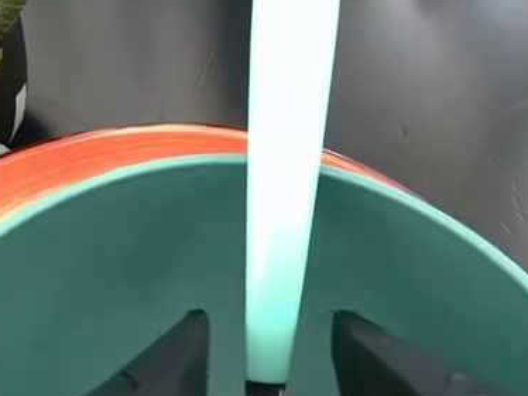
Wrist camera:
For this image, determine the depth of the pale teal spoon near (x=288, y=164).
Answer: The z-distance from the camera to the pale teal spoon near (x=288, y=164) is 86mm.
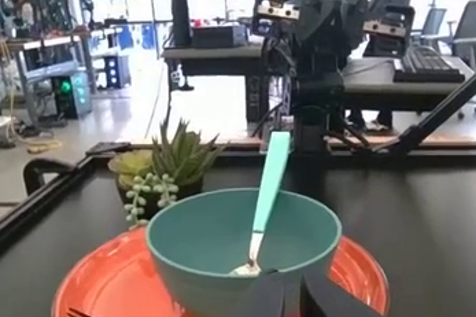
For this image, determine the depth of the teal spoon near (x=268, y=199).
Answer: The z-distance from the camera to the teal spoon near (x=268, y=199) is 396mm.
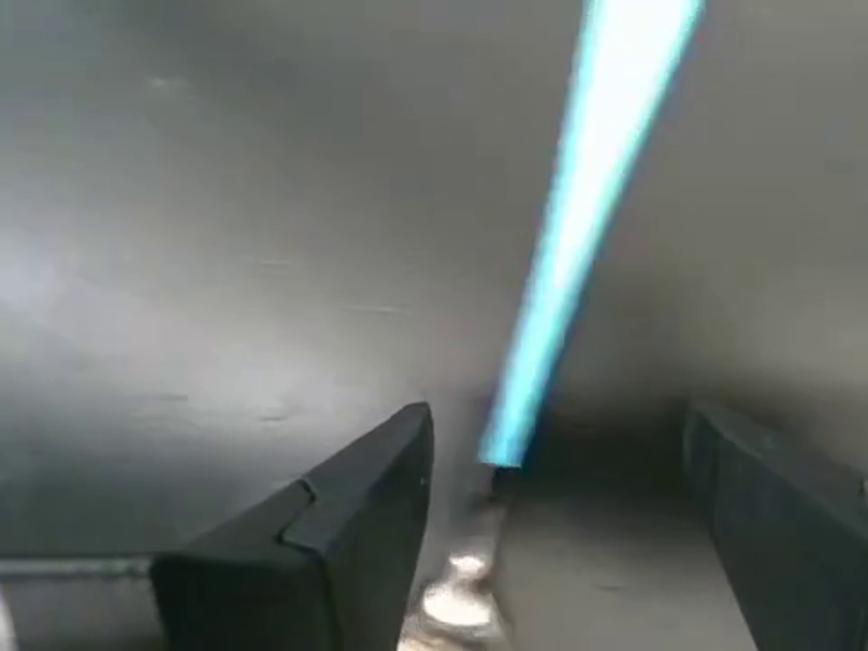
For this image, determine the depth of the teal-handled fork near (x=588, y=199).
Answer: The z-distance from the camera to the teal-handled fork near (x=588, y=199) is 124mm.
